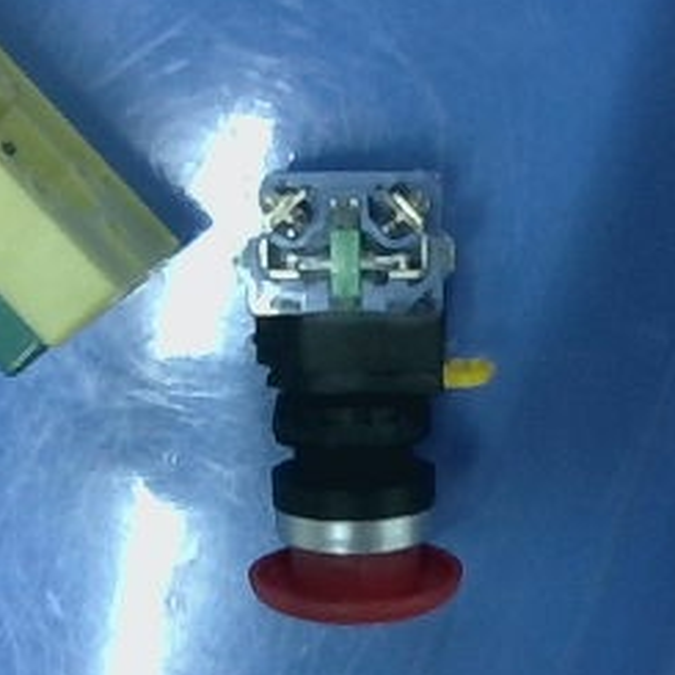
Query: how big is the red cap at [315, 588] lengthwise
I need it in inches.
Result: 1.4
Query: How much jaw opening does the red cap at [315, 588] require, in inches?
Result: 0.5
